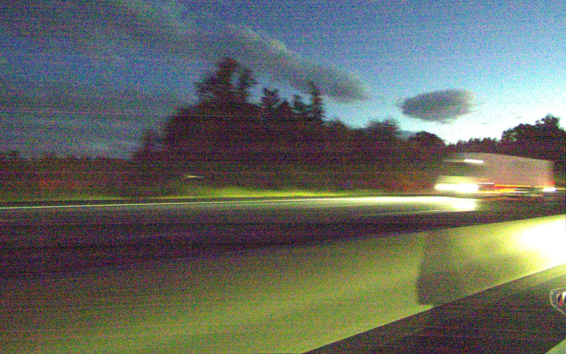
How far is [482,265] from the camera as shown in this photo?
421 centimetres

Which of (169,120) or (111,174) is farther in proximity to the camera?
(169,120)

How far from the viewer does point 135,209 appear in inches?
496

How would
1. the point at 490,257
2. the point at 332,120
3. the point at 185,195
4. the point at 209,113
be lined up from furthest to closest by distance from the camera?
the point at 332,120 → the point at 209,113 → the point at 185,195 → the point at 490,257

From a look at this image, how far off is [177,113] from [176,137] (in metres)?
4.57

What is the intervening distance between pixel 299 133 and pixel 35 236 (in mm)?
47703

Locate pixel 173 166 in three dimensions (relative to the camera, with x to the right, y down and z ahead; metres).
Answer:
(-10.29, -1.09, 26.79)

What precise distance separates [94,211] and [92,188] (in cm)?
1081

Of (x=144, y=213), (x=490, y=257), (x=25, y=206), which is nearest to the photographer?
(x=490, y=257)

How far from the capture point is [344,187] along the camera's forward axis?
31.5 m

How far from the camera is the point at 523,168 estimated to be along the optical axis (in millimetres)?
30803

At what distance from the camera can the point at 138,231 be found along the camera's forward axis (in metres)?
8.11

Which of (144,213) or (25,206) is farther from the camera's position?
(25,206)

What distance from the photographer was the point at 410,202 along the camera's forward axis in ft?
65.7

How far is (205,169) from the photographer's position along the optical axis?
1106 inches

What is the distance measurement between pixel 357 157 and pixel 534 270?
4631 cm

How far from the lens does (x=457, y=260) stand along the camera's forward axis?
395 cm

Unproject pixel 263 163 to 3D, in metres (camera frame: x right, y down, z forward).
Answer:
(-2.74, -1.94, 37.28)

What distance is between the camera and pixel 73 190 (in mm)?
19984

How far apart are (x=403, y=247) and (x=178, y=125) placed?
45.4 m

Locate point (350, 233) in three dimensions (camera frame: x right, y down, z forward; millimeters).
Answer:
(1184, 939, 5234)

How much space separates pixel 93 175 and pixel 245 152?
17.6 meters

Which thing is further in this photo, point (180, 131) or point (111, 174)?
point (180, 131)
